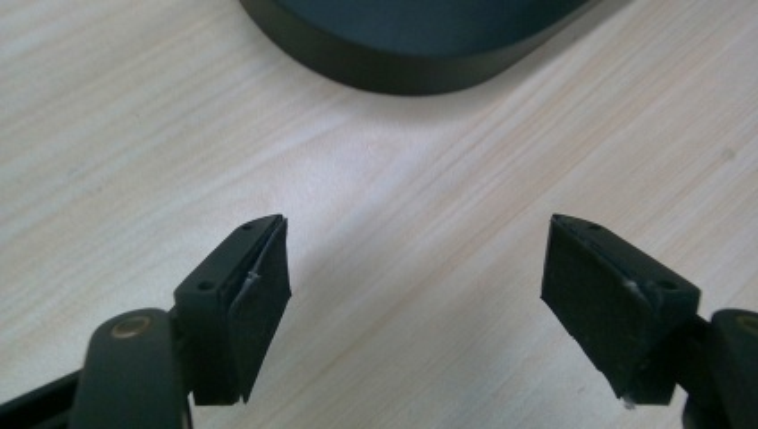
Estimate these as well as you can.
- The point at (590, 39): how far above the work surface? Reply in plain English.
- Its height is 0.0 cm.
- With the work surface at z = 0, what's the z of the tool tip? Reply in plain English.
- The drop is 3.2 cm.
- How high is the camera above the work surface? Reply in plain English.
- It's 14.4 cm up.
